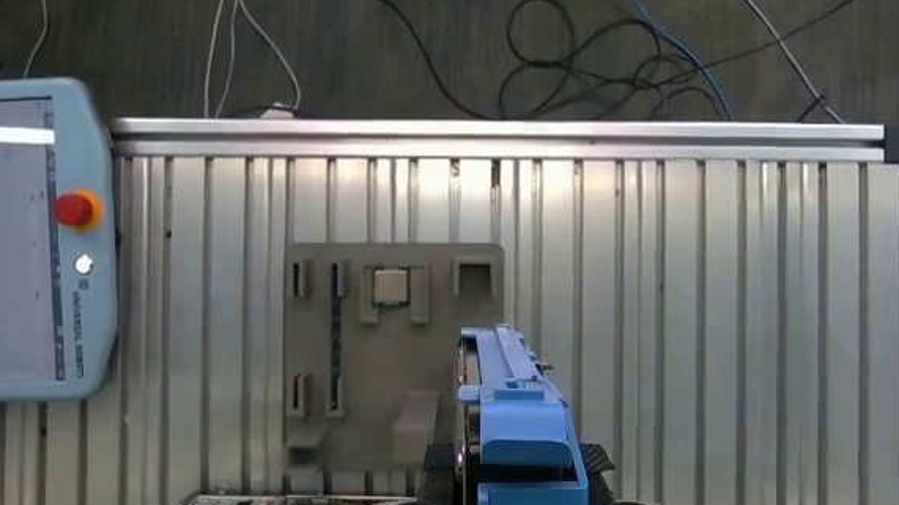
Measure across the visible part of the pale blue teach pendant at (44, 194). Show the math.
True size ≈ 29.5 cm
Edge pixels: (44, 79), (44, 400)
Size in pixels = 400 − 79 = 321 px
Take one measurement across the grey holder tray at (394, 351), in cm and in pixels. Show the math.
True size ≈ 23.8 cm
Edge pixels: (393, 244), (393, 491)
Size in pixels = 491 − 244 = 247 px
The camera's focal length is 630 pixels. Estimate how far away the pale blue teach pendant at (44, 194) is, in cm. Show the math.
Distance = focal length × true size ÷ size in pixels = 630 × 29.5 ÷ 321 = 57.9 cm
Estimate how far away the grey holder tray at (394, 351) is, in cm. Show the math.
Distance = focal length × true size ÷ size in pixels = 630 × 23.8 ÷ 247 = 60.7 cm
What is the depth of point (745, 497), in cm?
60.0
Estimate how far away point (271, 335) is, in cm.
60.4
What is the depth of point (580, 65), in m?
1.45
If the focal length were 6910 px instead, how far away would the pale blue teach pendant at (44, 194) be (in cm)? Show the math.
Distance = focal length × true size ÷ size in pixels = 6910 × 29.5 ÷ 321 = 635.0 cm
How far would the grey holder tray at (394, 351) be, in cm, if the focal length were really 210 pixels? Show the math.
Distance = focal length × true size ÷ size in pixels = 210 × 23.8 ÷ 247 = 20.2 cm
